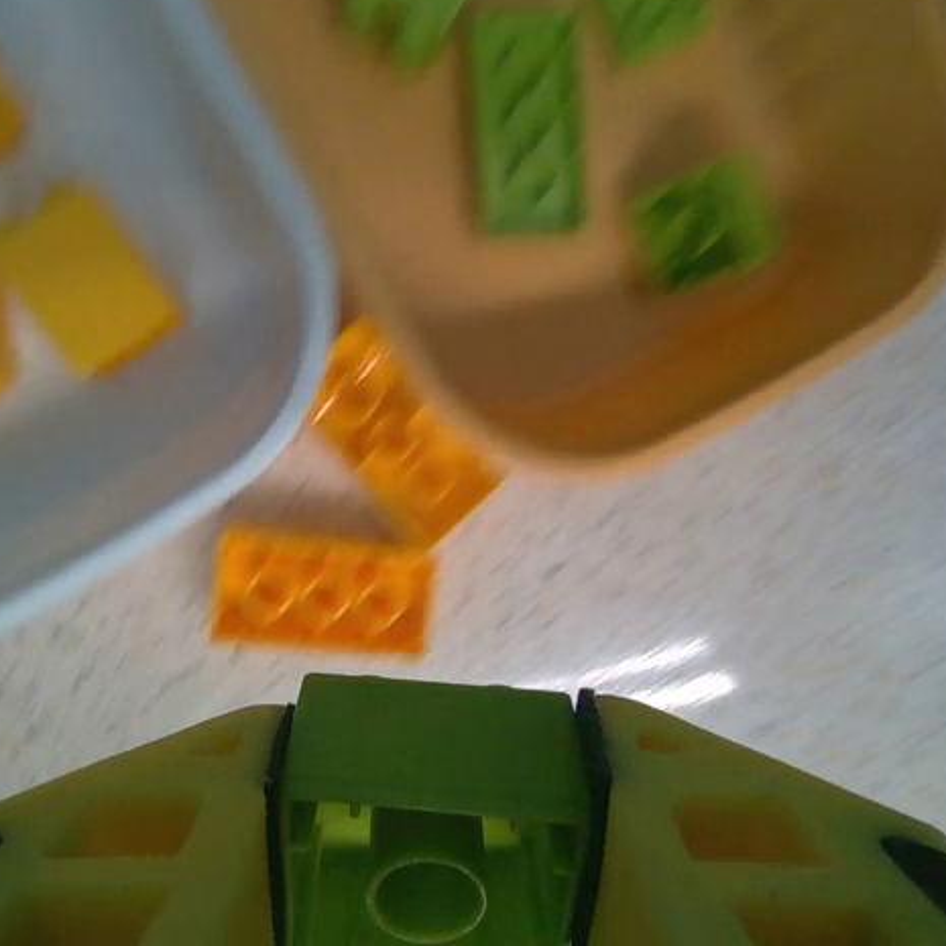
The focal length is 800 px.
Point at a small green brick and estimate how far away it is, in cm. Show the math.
Pixel: (525, 49)
Opposite edges: (521, 8), (533, 232)
Size in pixels = √((533 − 521)² + (232 − 8)²) = 224 px
Physical size ≈ 6.4 cm
Depth = focal length × physical size ÷ size in pixels = 800 × 6.4 ÷ 224 = 22.9 cm
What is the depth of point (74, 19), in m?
0.219
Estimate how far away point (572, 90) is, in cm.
23.2
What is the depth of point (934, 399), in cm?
27.7
